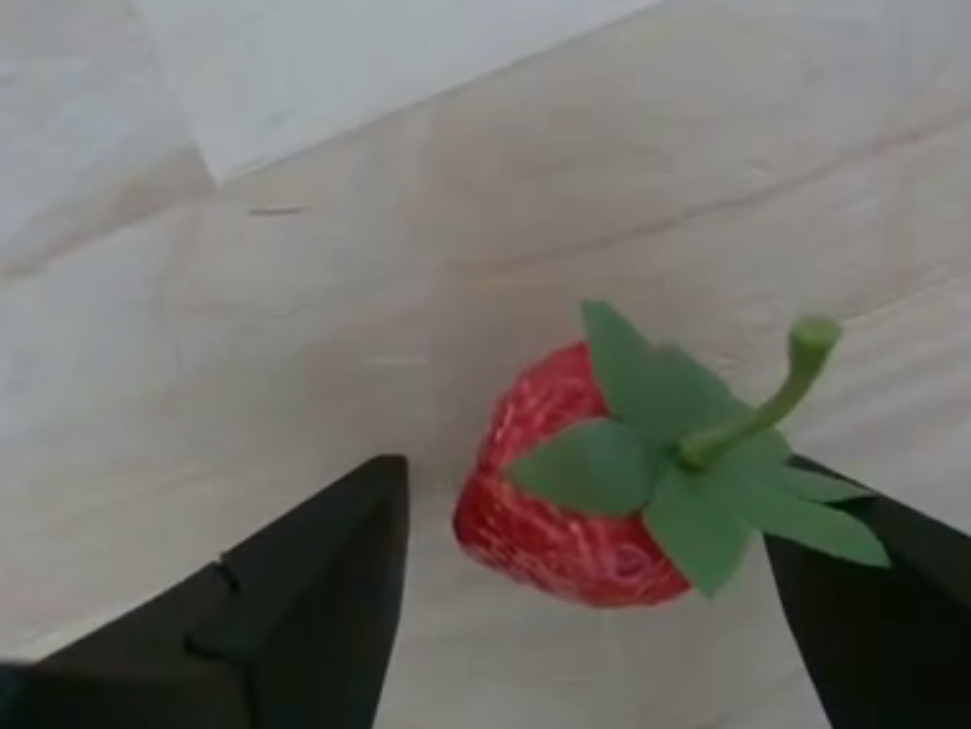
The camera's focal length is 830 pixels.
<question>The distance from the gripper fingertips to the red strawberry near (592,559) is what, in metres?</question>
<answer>0.016</answer>
